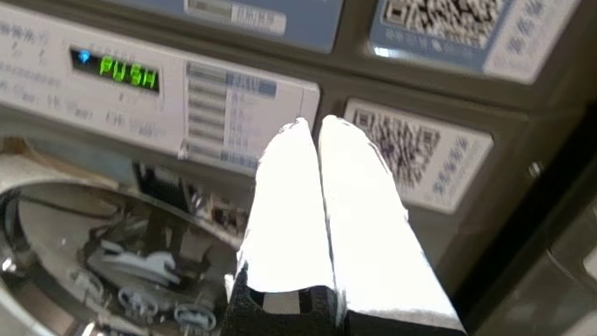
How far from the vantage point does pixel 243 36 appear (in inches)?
14.08

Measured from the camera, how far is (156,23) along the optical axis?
1.196 feet

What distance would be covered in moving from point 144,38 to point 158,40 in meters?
0.010

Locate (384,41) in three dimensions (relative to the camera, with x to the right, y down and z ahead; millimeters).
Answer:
(51, -76, 343)

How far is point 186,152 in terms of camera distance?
1.493ft

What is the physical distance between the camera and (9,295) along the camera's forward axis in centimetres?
77.6

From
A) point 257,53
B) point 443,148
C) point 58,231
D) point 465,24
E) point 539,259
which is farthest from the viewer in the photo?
point 58,231

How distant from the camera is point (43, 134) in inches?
19.17

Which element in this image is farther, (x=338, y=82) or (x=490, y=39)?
(x=338, y=82)

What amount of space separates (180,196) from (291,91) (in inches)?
7.54

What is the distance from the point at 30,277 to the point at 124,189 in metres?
0.316

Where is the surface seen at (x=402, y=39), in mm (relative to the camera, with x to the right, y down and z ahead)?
(61, -77, 341)

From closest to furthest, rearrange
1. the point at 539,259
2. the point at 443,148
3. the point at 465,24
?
the point at 465,24, the point at 443,148, the point at 539,259

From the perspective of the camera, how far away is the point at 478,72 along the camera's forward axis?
0.348 meters

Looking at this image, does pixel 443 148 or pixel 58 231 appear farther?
pixel 58 231

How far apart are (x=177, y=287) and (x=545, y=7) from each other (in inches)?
19.80

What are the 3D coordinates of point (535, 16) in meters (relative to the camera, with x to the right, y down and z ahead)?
(0.128, -0.083, 0.314)

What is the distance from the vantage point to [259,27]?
0.350 meters

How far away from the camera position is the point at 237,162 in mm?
450

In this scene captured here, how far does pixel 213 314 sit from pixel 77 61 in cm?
39.2

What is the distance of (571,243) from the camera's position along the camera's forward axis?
44.2 cm

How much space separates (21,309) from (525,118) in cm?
72.4

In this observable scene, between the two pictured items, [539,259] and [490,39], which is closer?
[490,39]
